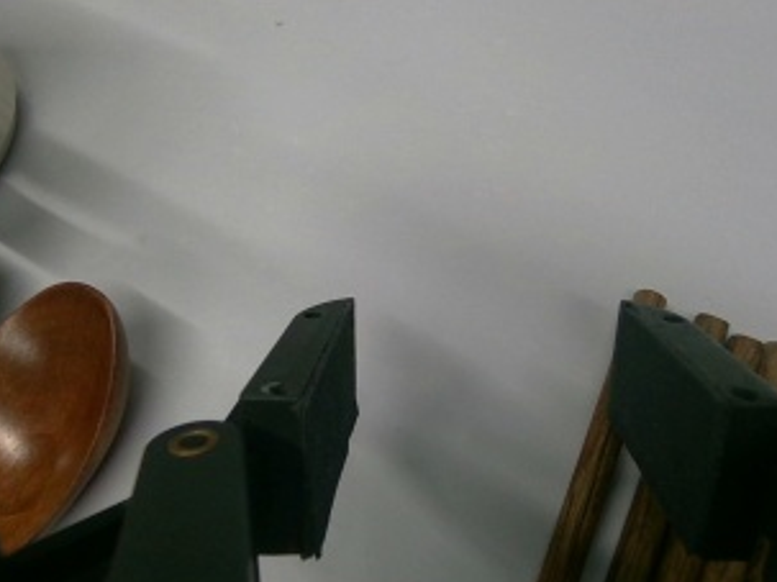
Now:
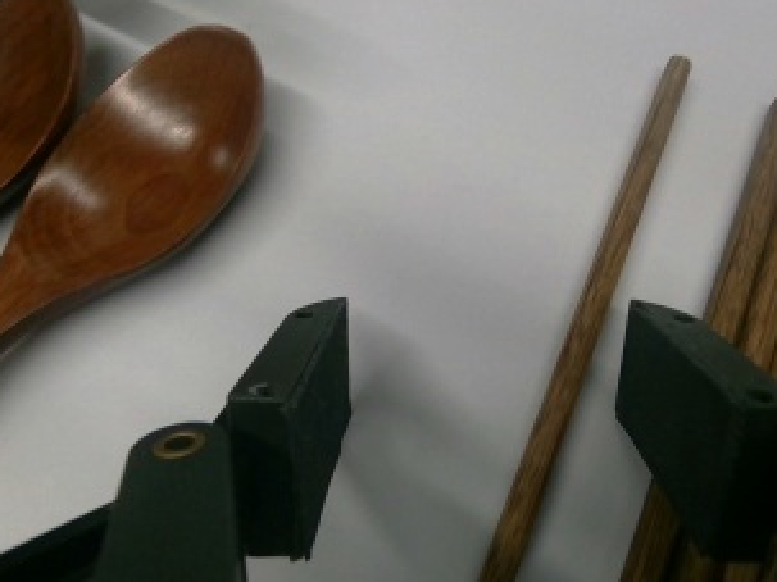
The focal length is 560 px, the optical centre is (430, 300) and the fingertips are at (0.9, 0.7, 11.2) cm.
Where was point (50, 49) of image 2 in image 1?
out of view
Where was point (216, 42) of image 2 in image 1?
[78, 298]
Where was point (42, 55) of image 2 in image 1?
out of view
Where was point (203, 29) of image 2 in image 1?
[67, 286]
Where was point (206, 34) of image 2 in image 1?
[69, 291]
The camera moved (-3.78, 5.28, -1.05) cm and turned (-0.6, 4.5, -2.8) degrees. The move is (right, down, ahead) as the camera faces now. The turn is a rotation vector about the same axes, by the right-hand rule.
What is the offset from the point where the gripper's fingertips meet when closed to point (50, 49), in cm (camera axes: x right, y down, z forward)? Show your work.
Same point in image 1: out of view, so can't triangulate
Depth ≈ 13.1 cm
Right of the camera = (x - centre x) · depth / focal length = (50 - 430) · 13.1 / 560 = -8.9 cm
Down from the camera = (y - centre y) · depth / focal length = (49 - 300) · 13.1 / 560 = -5.9 cm
From the fingertips = (right, down, depth) - fingertips = (-8.9, -5.9, 13.1) - (0.9, 0.7, 11.2) = (-9.8, -6.6, 1.9) cm
Would the fingertips close on that exact spot? no
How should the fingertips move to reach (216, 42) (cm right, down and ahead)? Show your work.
Same point in image 1: (78, 298)
Lens distortion: small
Corrected for the turn = (78, 298) rotated by (0.6, -4.5, 2.8) degrees = (14, 273)
Disparity in y = 273 - 42 = 231 px
Pixels from centre = 273 - 300 = -27 px
Depth = (focal length · move down - pixels from centre · move ahead) / disparity = (560 · 5.28 - (-27) · (-1.05)) / 231 = (2956.8 - 28.35) / 231 = 2928.45 / 231 = 12.7 cm
Right of the camera = (x - centre x) · depth / focal length = (216 - 430) · 12.7 / 560 = -4.9 cm
Down from the camera = (y - centre y) · depth / focal length = (42 - 300) · 12.7 / 560 = -5.9 cm
From the fingertips = (right, down, depth) - fingertips = (-4.9, -5.9, 12.7) - (0.9, 0.7, 11.2) = (-5.8, -6.6, 1.5) cm
Would the fingertips close on that exact spot? no
